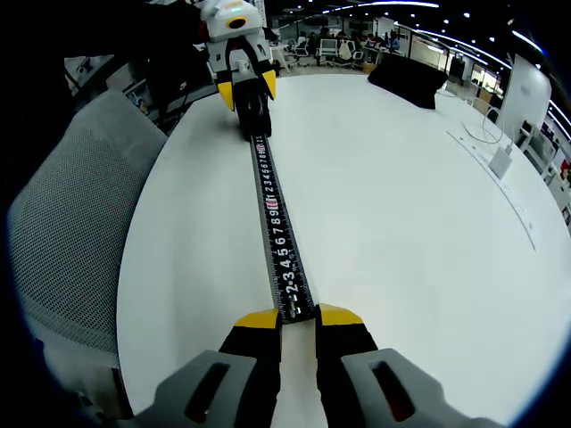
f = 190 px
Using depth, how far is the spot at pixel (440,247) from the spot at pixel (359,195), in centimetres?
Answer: 10.0 centimetres
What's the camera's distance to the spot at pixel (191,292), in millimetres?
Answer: 137 millimetres
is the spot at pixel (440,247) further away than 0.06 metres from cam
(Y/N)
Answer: Y
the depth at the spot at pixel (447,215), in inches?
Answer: 6.3 inches
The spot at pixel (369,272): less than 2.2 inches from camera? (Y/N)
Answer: N
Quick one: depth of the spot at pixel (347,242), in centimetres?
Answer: 15.4 centimetres
